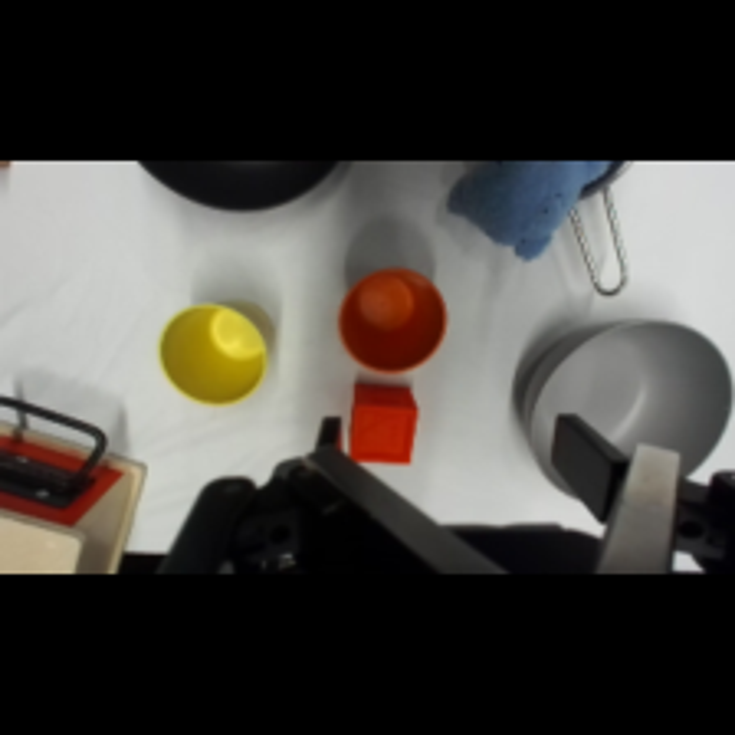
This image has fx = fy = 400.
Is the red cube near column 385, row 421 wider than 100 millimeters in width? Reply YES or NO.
NO

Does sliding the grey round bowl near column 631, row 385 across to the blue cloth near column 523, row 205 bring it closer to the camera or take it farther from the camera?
closer

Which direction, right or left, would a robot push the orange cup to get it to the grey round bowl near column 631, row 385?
right

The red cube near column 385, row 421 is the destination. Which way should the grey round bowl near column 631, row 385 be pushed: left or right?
left

